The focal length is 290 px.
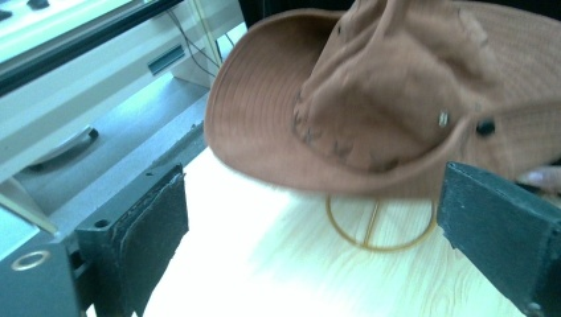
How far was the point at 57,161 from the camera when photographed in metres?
1.68

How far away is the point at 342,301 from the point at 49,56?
102.7cm

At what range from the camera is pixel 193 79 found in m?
1.98

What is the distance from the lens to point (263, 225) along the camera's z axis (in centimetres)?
46.0

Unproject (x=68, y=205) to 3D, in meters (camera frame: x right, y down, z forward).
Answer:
(-1.070, 0.235, 1.433)

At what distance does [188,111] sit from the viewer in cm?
180.0

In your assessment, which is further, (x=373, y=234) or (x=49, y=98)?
(x=49, y=98)

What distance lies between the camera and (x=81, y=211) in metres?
1.39

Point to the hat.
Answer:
[398,99]

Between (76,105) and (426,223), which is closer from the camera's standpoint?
(426,223)

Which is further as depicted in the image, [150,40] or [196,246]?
[150,40]

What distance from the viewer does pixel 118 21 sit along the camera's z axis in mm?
952

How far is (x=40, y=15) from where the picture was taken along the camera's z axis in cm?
110.5

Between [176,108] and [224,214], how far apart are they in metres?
1.52

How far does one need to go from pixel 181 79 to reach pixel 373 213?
77.18 inches

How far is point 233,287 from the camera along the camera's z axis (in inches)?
15.95

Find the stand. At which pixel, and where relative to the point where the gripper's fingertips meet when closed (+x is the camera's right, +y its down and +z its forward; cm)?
[376, 231], offset (13.0, 9.9, 30.5)

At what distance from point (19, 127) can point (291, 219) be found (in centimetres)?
127.6

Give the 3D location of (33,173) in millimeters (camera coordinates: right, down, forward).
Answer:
(-1430, 87, 1648)
